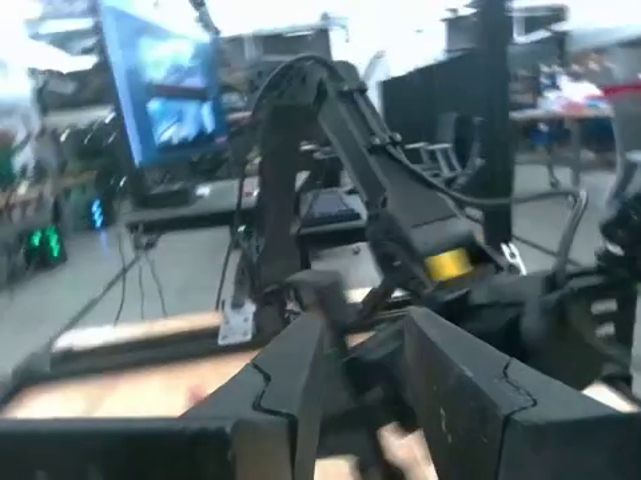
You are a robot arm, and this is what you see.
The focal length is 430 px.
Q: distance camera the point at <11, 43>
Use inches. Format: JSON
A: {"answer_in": 175.9}
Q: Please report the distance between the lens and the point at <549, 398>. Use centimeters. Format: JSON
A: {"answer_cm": 6.0}
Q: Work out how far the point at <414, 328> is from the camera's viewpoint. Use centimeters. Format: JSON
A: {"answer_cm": 9.4}
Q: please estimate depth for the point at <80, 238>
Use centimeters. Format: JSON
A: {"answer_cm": 529.2}
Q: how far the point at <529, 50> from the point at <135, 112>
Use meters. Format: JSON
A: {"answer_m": 4.448}
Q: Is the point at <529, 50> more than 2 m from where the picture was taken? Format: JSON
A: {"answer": true}
